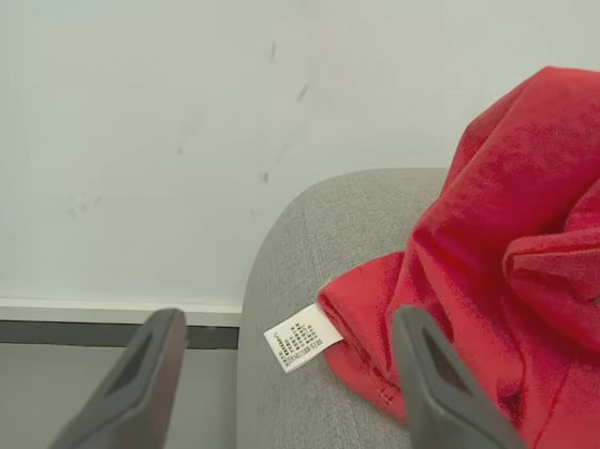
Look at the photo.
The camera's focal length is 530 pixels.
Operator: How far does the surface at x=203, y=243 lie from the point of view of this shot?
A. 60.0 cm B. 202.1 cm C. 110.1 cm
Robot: A
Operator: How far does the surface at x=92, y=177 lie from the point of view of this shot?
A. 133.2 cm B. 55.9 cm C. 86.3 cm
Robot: B
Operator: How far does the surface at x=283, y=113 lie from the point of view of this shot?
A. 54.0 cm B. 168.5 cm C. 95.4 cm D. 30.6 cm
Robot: A
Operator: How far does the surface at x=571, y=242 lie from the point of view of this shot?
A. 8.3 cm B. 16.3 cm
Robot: B
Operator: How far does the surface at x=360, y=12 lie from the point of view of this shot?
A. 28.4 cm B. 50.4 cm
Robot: B
